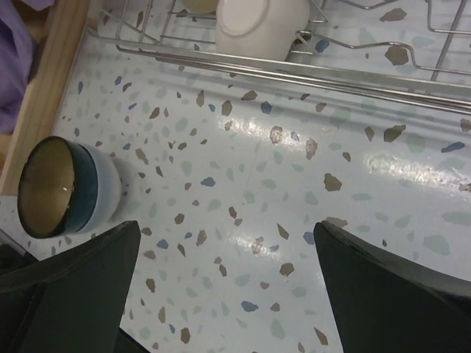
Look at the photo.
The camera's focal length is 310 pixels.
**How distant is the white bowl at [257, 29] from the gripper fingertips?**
Approximately 8.0 inches.

